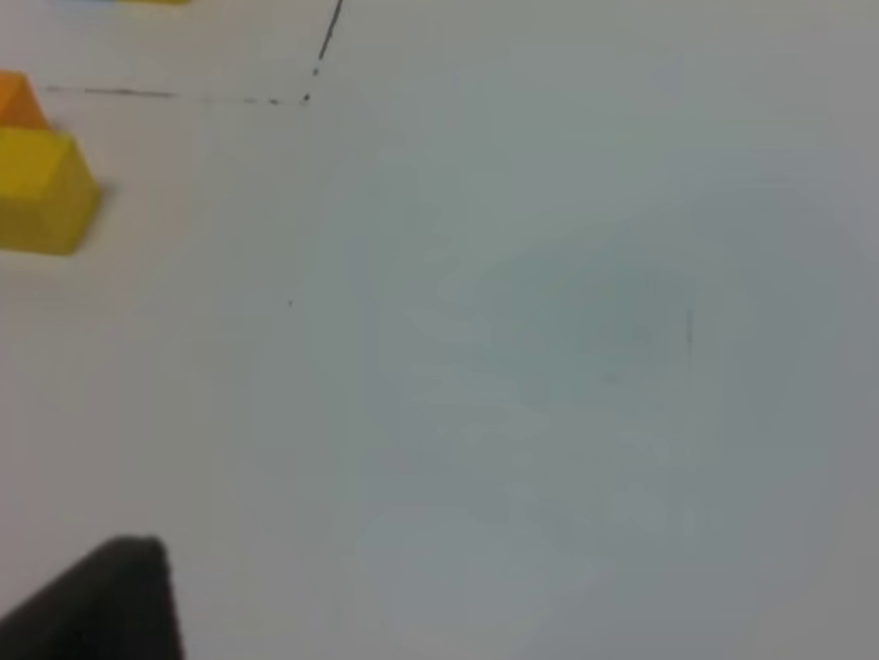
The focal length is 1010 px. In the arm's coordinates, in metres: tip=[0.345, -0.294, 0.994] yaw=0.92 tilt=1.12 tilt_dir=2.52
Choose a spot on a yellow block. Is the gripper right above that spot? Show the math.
Yellow block: pixel (32, 192)
Going straight down, the gripper lands: below the image
Offset right in the image ≈ -0.217 m
Offset up in the image ≈ 0.290 m
Image right, in the arm's axes = (cos(yaw), sin(yaw)) = (cos(0.92), sin(0.92)) = (0.606, 0.796)
Image up, in the arm's axes = (-sin(yaw), cos(yaw)) = (-0.796, 0.606)
Move = offset right · image right + offset up · image up = -0.217 · (0.606, 0.796) + 0.290 · (-0.796, 0.606) = (-0.362, 0.003) m
New position = tip + move = (0.345, -0.294) + (-0.362, 0.003) = (-0.017, -0.291) m
Distance to move = √((-0.362)² + 0.003²) = 0.362 m
Lined up (within 0.02 m)? 0.362 ≥ 0.02, so no
